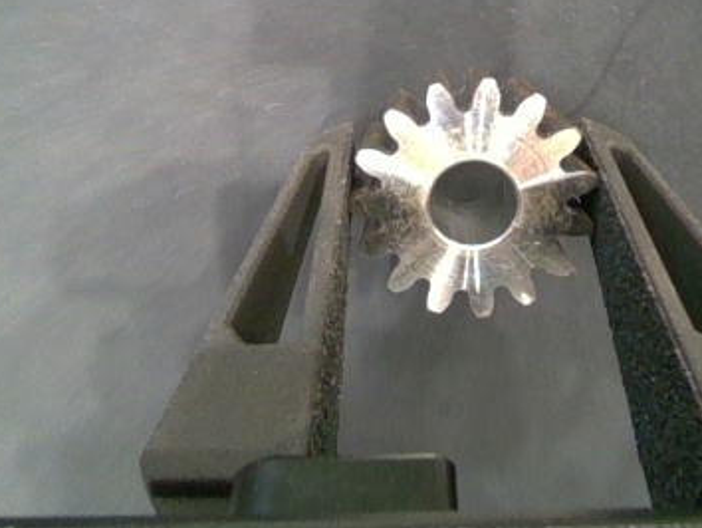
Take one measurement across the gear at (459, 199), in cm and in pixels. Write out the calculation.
Physical size ≈ 3.9 cm
Edges: (362, 211), (591, 185)
Size in the image = √((591 - 362)² + (211 - 185)²) = 230 px
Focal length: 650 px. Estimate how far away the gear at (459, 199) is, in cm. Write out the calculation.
Distance = focal length · physical size / size in the image = 650 · 3.9 / 230 = 11.0 cm
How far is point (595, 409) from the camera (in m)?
0.177
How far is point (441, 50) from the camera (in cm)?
14.9
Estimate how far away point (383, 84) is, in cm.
15.1
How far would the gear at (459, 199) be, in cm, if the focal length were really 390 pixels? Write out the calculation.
Distance = focal length · physical size / size in the image = 390 · 3.9 / 230 = 6.6 cm
